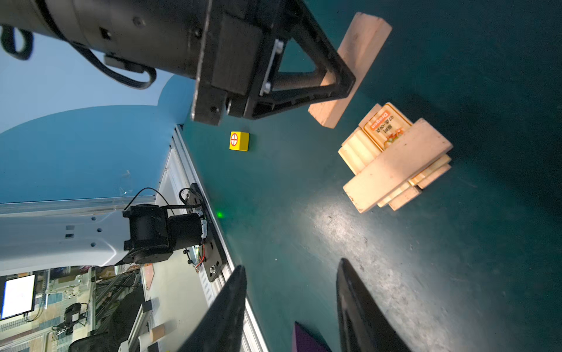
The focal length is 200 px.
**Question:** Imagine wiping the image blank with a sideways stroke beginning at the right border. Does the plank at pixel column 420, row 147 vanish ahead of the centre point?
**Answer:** Yes.

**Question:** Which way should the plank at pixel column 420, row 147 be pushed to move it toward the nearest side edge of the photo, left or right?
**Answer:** Right.

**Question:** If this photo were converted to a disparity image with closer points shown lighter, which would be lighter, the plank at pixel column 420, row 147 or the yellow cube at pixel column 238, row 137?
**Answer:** The plank.

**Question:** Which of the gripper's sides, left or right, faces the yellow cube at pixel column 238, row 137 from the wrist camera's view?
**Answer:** Left.

